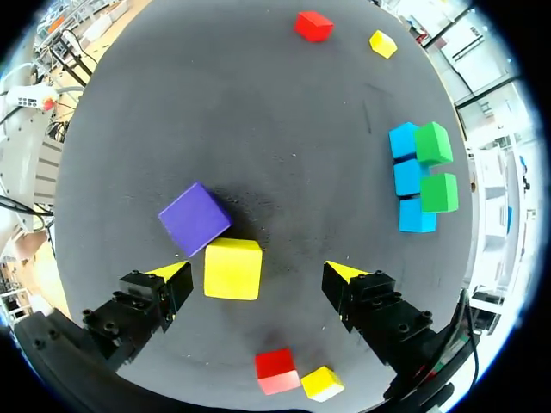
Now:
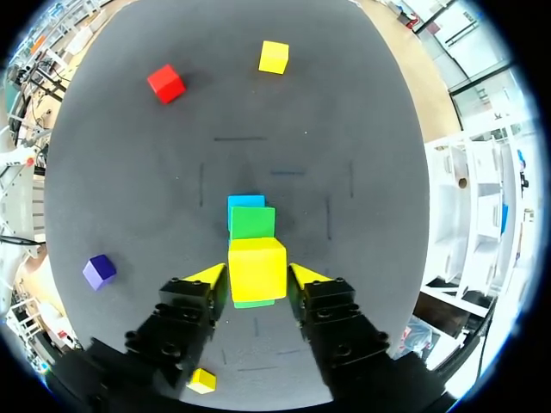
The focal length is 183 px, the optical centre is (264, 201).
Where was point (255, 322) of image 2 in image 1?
[407, 268]
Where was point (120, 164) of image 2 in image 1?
[262, 67]
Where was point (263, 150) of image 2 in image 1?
[401, 103]
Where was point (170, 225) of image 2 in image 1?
[346, 143]
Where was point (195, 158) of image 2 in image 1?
[358, 89]
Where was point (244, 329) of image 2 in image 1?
[399, 280]
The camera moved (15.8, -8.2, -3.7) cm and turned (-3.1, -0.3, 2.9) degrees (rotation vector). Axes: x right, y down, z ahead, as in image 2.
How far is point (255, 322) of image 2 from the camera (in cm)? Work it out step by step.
Same point in image 1: (407, 268)
Lens distortion: too large to triangulate
Depth by eye ≈ 17.1 cm
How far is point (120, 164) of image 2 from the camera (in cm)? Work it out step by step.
Same point in image 1: (262, 67)
Lens distortion: too large to triangulate
Depth by eye ≈ 15.9 cm
